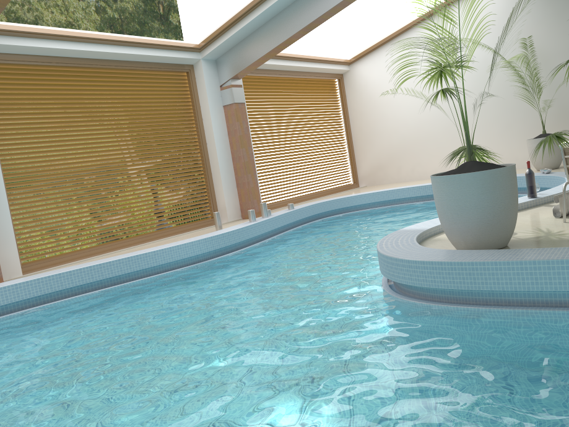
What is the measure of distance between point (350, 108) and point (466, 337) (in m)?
11.7

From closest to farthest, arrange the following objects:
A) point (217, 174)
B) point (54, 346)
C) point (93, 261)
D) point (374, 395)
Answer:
1. point (374, 395)
2. point (54, 346)
3. point (93, 261)
4. point (217, 174)

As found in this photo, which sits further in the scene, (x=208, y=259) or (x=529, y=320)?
(x=208, y=259)

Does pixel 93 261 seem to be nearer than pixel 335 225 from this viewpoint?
Yes

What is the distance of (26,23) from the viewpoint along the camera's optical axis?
16.7m

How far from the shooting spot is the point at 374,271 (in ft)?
17.8

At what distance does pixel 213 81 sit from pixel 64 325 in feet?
20.2

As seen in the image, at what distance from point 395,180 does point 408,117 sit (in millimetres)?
1600

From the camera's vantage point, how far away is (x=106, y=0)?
62.6ft

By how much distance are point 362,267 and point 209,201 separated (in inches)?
204

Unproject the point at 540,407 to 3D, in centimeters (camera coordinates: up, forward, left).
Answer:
(-82, 233, -109)

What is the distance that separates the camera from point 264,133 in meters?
12.1

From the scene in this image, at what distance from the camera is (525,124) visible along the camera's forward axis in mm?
11881

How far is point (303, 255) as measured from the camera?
23.0 ft

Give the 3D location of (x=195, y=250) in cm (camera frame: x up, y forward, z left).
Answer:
(-52, 763, 123)

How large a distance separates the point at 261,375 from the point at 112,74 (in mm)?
7275

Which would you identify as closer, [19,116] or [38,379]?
[38,379]

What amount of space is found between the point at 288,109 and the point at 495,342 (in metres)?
10.2

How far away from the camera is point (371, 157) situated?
46.8ft

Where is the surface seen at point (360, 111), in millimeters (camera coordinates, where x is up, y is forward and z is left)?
(2660, 14239, -1960)

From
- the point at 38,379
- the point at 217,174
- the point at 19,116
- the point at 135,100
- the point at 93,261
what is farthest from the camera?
the point at 217,174

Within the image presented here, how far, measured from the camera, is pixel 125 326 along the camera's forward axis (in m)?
4.83

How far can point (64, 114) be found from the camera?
330 inches
